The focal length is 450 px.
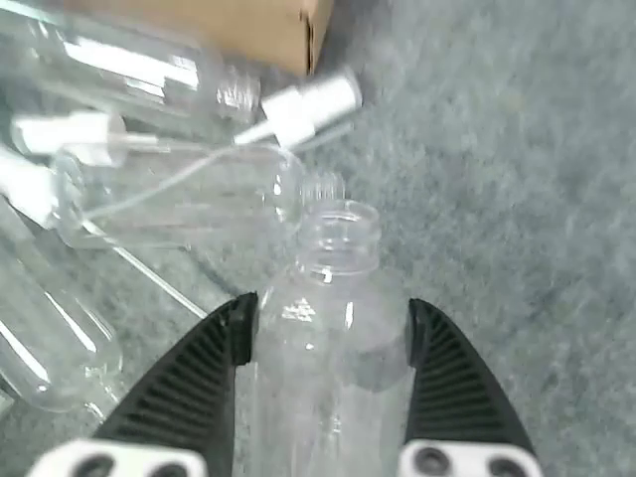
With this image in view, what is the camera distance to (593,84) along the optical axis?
0.219m

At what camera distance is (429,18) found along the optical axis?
0.217 metres

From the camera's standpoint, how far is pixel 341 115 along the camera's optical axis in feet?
0.693

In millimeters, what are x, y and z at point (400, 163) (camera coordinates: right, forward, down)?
(35, 215, -36)

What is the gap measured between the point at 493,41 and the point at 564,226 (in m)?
0.096

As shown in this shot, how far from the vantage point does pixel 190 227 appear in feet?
0.687

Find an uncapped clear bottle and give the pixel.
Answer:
(334, 348)

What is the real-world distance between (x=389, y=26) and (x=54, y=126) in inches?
6.43

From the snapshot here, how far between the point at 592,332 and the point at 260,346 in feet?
0.560

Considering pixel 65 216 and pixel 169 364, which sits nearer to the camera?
pixel 169 364

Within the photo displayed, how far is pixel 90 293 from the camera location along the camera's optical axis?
0.682 ft

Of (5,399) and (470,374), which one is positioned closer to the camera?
(470,374)

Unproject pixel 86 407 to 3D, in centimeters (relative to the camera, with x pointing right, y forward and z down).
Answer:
(-11.0, 20.5, 7.7)

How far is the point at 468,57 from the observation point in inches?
8.55

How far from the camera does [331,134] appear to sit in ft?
0.698

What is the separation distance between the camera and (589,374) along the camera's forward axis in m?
0.213

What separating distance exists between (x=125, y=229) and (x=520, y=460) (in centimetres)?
18.6

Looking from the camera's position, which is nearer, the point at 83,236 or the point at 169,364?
the point at 169,364
